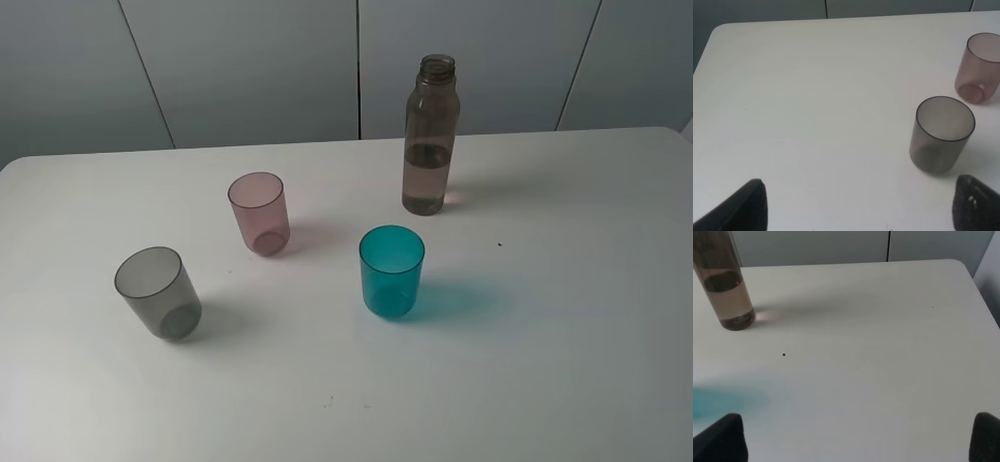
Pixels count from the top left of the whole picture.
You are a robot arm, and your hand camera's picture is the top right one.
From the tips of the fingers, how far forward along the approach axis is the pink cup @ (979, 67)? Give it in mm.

~307 millimetres

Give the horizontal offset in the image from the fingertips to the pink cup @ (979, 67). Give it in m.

right: 0.228 metres

